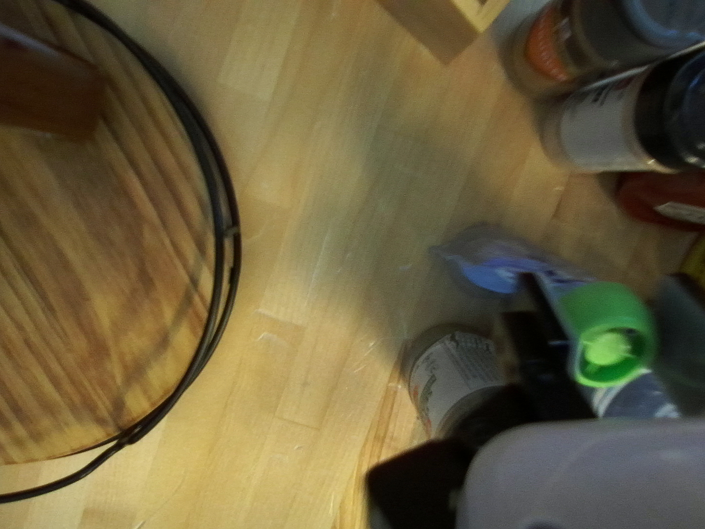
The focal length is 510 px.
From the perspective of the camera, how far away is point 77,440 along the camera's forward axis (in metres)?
0.27

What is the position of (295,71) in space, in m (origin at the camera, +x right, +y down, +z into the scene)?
(-0.029, -0.099, 0.271)

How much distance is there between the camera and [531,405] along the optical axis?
102 millimetres

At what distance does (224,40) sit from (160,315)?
14.1 cm

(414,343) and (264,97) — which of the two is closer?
(264,97)

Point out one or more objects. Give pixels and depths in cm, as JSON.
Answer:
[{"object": "round board", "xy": [72, 293], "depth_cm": 25.9}, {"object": "green-capped pouch", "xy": [608, 306], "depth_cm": 14.8}, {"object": "brown bottle", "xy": [14, 84], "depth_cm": 17.4}]

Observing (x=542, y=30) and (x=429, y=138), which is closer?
(x=542, y=30)

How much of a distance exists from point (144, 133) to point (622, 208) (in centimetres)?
25.7

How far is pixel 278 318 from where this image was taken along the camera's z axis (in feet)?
0.96

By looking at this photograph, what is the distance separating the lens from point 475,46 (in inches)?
10.73

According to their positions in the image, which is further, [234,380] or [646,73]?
[234,380]

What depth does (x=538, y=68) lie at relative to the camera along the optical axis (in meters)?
0.23

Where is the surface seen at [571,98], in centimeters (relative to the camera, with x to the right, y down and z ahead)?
(11.2, -8.5, 25.5)

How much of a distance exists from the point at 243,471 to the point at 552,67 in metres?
0.27

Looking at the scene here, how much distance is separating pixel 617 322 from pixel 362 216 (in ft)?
0.54

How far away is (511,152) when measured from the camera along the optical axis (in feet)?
0.93

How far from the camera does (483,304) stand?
0.30 m

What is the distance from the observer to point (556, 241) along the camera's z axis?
29.3 cm
